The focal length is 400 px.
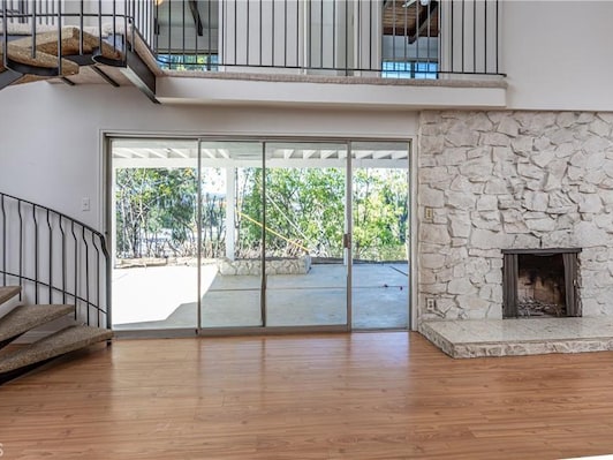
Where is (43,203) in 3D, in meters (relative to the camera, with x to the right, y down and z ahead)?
(-2.61, -0.26, 4.00)

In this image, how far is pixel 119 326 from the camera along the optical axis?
14.3ft

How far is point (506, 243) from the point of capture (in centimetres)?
451

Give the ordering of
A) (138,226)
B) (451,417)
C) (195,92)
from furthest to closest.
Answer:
(138,226) > (195,92) > (451,417)

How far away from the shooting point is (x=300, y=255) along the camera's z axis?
15.0 ft

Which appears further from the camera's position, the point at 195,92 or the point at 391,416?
the point at 195,92

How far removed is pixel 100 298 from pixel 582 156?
5.42 meters

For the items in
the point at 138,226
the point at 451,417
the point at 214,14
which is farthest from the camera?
the point at 214,14

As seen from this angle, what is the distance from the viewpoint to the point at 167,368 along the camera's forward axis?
135 inches

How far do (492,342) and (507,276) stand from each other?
3.56 ft

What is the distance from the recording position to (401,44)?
20.2ft

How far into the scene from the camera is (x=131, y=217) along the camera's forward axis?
4901 mm

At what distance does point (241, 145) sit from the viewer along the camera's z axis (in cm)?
439

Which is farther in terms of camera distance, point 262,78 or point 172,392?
point 262,78

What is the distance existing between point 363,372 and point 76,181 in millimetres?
3315

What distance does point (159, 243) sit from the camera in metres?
4.97

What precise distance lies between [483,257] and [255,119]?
2.91 meters

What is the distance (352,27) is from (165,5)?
3.66 metres

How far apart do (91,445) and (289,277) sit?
255cm

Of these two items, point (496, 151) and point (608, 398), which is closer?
point (608, 398)

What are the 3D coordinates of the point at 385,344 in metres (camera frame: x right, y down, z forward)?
(0.79, 1.14, 4.06)

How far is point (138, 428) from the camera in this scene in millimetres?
2509

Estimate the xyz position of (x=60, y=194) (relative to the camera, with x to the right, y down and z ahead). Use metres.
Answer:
(-2.46, -0.36, 4.03)
